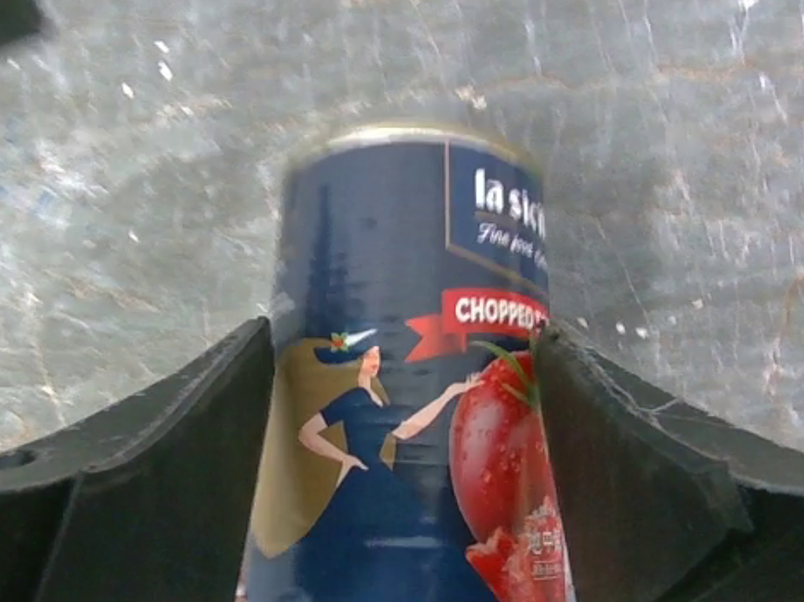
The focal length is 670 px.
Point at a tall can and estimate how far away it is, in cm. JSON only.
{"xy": [405, 519], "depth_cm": 12.4}
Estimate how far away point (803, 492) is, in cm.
5.5
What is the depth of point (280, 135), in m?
0.289
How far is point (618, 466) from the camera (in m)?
0.093
